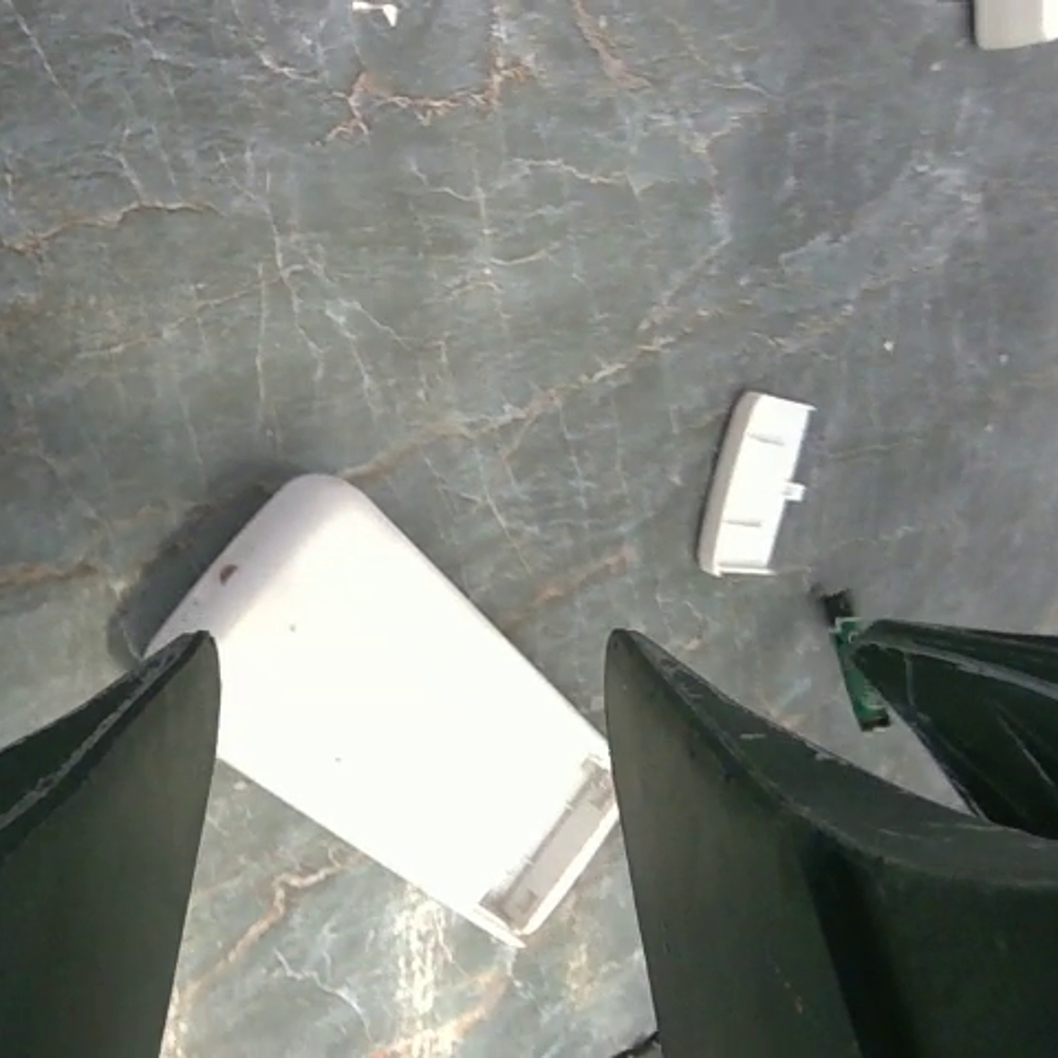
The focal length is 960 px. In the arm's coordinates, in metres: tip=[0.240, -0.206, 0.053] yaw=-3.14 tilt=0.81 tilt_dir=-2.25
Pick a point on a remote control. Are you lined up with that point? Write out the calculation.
Remote control: pixel (386, 739)
Going straight down, the gripper lands at: (325, 599)
Offset right in the picture ≈ 0.013 m
Offset up in the picture ≈ -0.033 m
Picture right, in the arm's axes = (cos(yaw), sin(yaw)) = (cos(-3.14), sin(-3.14)) = (-1.000, -0.002)
Picture up, in the arm's axes = (-sin(yaw), cos(yaw)) = (0.002, -1.000)
Move = offset right × picture right + offset up × picture up = 0.013 × (-1.000, -0.002) + (-0.033) × (0.002, -1.000) = (-0.013, 0.033) m
New position = tip + move = (0.240, -0.206) + (-0.013, 0.033) = (0.227, -0.173) m
Length of the move = √((-0.013)² + 0.033²) = 0.035 m
Lined up (within 0.02 m)? 0.035 ≥ 0.02, so no
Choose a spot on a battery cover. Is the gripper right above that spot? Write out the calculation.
Battery cover: pixel (754, 481)
Going straight down, the gripper lands at: (325, 599)
Offset right in the picture ≈ 0.140 m
Offset up in the picture ≈ 0.000 m
Picture right, in the arm's axes = (cos(yaw), sin(yaw)) = (cos(-3.14), sin(-3.14)) = (-1.000, -0.002)
Picture up, in the arm's axes = (-sin(yaw), cos(yaw)) = (0.002, -1.000)
Move = offset right × picture right + offset up × picture up = 0.140 × (-1.000, -0.002) + 0.000 × (0.002, -1.000) = (-0.140, 0.000) m
New position = tip + move = (0.240, -0.206) + (-0.140, 0.000) = (0.100, -0.206) m
Length of the move = √((-0.140)² + 0.000²) = 0.140 m
Lined up (within 0.02 m)? 0.140 ≥ 0.02, so no
